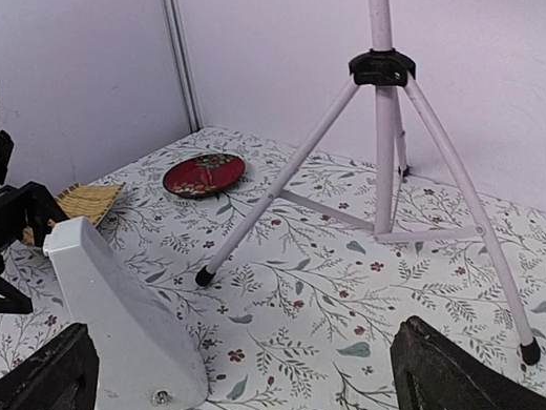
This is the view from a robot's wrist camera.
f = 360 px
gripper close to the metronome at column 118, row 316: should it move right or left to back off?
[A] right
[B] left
A
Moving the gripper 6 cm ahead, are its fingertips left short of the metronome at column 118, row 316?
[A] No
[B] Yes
B
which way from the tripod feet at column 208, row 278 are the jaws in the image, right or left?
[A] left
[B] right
B
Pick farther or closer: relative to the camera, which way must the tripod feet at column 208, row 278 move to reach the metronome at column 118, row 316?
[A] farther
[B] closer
B
